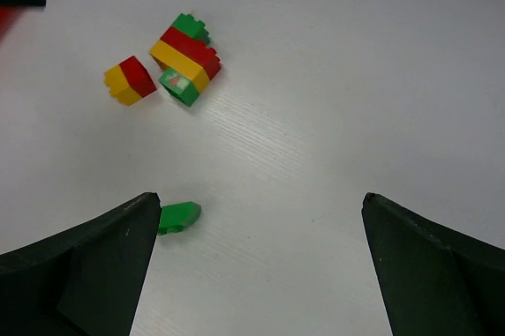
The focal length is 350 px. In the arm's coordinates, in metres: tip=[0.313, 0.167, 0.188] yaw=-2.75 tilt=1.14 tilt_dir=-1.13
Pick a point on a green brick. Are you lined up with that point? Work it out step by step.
Green brick: at (178, 86)
Spot straight below the gripper: (286, 229)
Error right in the image ≈ -0.103 m
Error up in the image ≈ 0.140 m
Image right, in the arm's axes = (cos(yaw), sin(yaw)) = (cos(-2.75), sin(-2.75)) = (-0.924, -0.382)
Image up, in the arm's axes = (-sin(yaw), cos(yaw)) = (0.382, -0.924)
Move = error right × image right + error up × image up = -0.103 × (-0.924, -0.382) + 0.140 × (0.382, -0.924) = (0.149, -0.090) m
New position = tip + move = (0.313, 0.167) + (0.149, -0.090) = (0.462, 0.077) m
Length of the move = √(0.149² + (-0.090)²) = 0.174 m
Lined up (within 0.02 m)? 0.174 ≥ 0.02, so no
